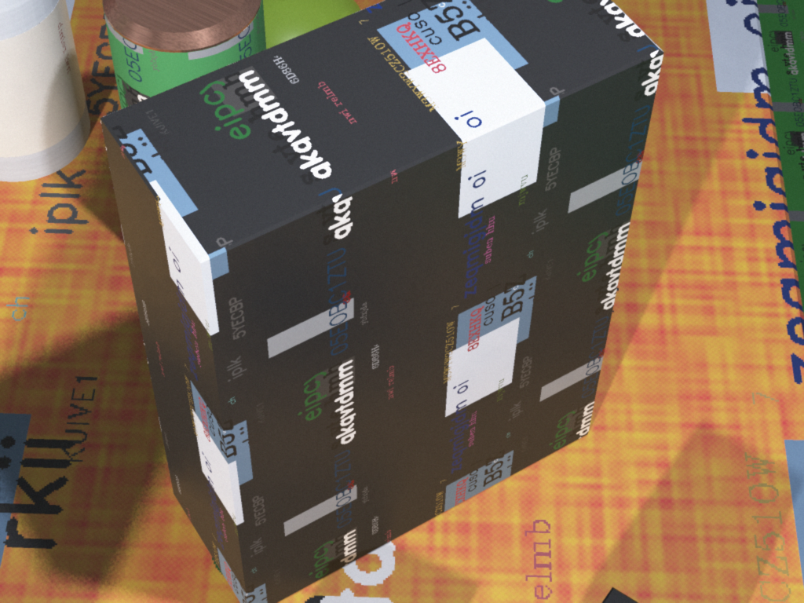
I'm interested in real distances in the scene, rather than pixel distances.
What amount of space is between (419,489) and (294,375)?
111 mm

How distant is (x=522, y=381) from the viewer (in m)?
0.527

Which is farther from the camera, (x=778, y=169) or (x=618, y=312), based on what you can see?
(x=778, y=169)

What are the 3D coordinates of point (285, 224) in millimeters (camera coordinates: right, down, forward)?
(-29, -19, 395)

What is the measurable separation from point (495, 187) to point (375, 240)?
38 millimetres

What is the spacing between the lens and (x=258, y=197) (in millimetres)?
399

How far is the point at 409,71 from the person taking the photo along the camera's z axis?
1.399ft

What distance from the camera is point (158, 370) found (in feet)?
1.623

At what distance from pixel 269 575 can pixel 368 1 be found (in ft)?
0.990

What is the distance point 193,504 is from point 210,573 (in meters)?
0.027

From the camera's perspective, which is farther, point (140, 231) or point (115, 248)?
point (115, 248)

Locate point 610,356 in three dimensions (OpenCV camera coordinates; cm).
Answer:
(7.9, 2.1, 60.9)

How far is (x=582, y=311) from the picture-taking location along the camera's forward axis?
51.5 centimetres

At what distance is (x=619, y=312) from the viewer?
62.1 centimetres

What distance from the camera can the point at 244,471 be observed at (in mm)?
469

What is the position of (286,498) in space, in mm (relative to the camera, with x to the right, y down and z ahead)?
(-35, 61, 495)

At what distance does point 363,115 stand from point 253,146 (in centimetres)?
3.0

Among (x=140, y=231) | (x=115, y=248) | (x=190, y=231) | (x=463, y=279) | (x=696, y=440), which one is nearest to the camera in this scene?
(x=190, y=231)

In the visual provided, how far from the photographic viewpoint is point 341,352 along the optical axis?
45.2 centimetres

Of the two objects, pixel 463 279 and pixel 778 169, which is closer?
pixel 463 279

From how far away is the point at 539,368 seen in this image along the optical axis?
0.527 meters

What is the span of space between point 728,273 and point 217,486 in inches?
9.59

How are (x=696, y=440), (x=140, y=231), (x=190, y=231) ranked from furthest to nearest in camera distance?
(x=696, y=440) → (x=140, y=231) → (x=190, y=231)
